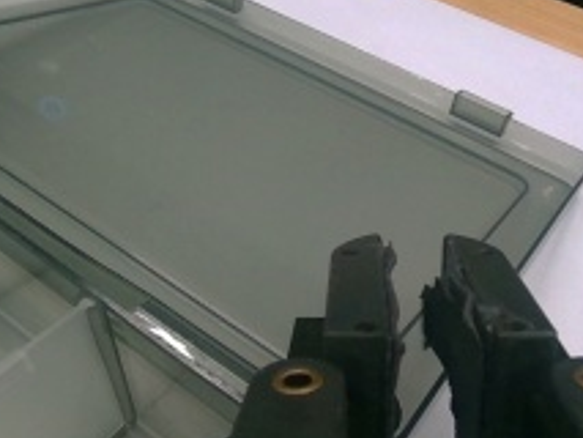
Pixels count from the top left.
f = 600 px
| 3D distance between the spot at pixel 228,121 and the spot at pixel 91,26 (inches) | 3 |
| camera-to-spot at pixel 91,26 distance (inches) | 9 |
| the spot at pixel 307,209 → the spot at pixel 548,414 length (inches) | 4 |
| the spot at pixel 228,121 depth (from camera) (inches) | 8 |
